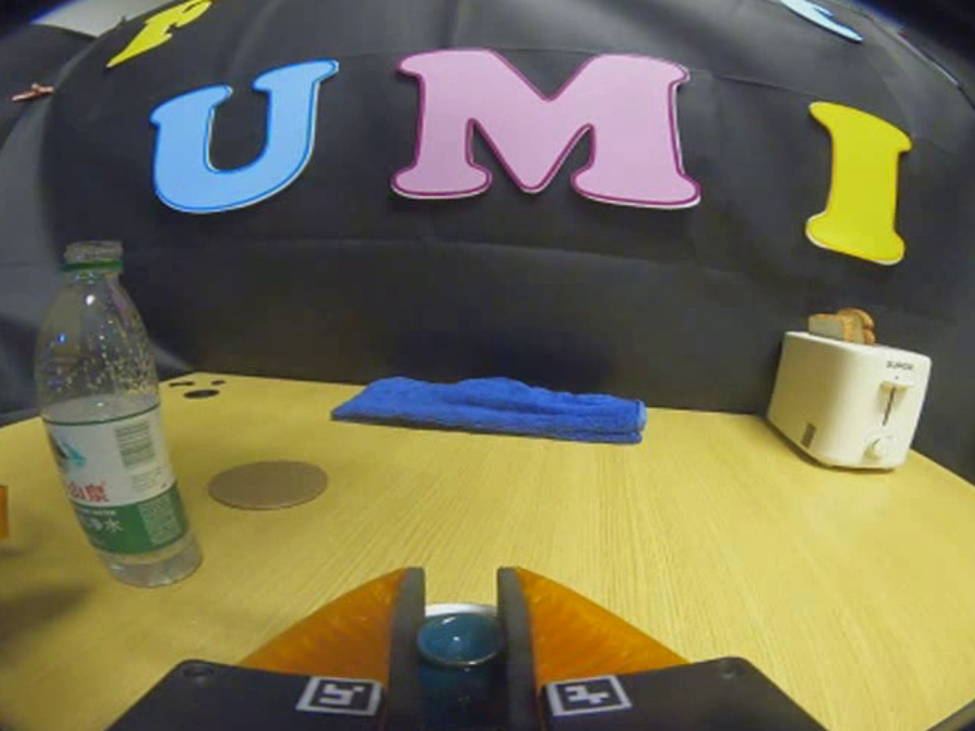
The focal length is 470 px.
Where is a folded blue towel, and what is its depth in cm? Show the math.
Position in the image: (495, 409)
Edge pixels: (354, 395), (647, 418)
Apparent size = sqrt((647 - 354)^2 + (418 - 395)^2) = 294 px
True size: about 37.3 cm
Depth = focal length * true size / apparent size = 470 * 37.3 / 294 = 59.6 cm
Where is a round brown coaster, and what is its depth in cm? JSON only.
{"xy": [268, 485], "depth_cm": 39.1}
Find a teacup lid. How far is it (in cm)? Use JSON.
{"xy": [460, 644], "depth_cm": 10.0}
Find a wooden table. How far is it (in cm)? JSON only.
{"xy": [726, 554], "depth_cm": 28.1}
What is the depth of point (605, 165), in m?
0.51
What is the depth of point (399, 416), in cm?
57.6
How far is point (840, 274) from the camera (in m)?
0.47
